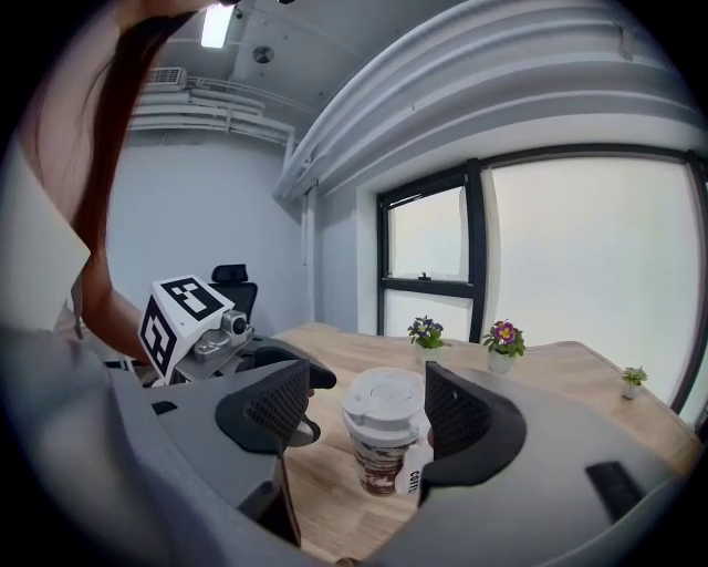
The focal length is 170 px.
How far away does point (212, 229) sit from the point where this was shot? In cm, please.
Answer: 144.4 centimeters
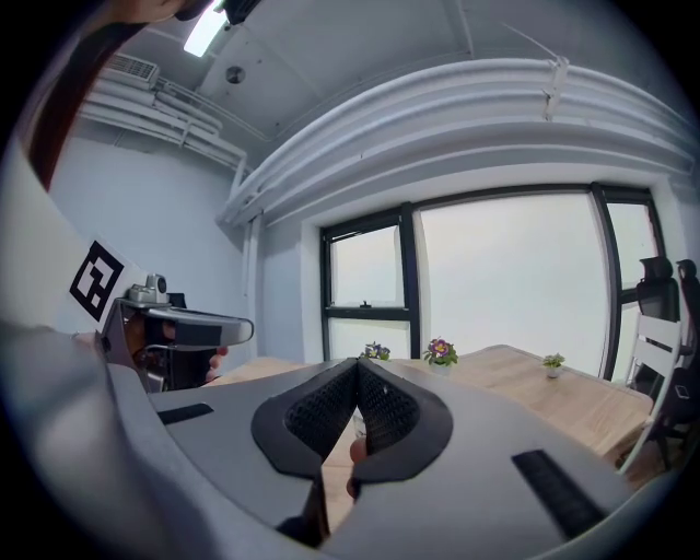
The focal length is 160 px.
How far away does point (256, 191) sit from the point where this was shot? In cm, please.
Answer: 135.0 centimeters
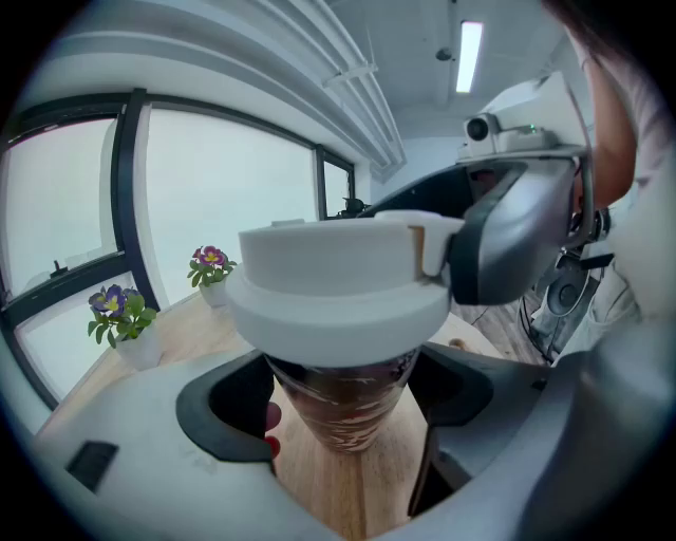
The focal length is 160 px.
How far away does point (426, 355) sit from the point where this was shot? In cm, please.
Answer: 8.8 centimeters
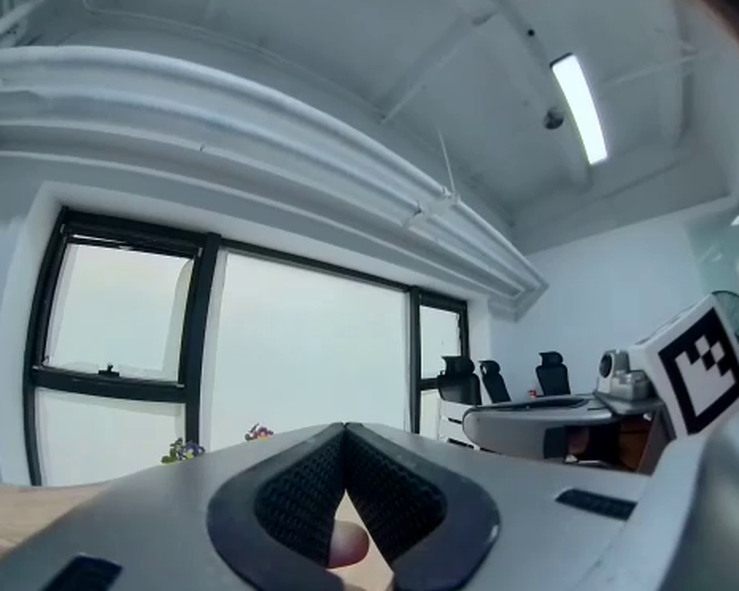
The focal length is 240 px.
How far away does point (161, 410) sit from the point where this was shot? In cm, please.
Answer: 87.4 centimeters
